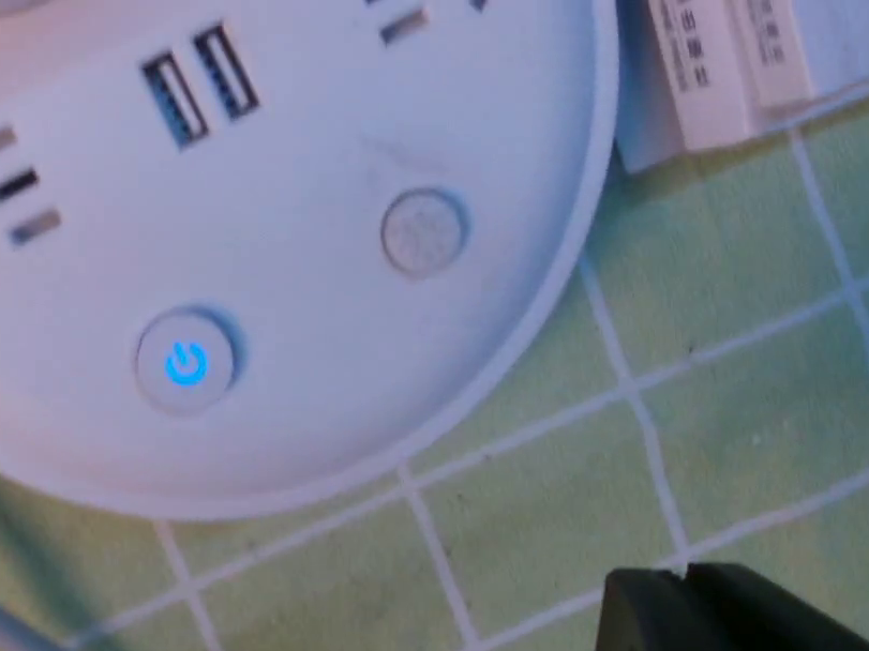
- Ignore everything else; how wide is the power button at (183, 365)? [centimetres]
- It's about 1.6 centimeters across.
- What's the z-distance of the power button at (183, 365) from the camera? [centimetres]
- Depth: 15.7 centimeters.
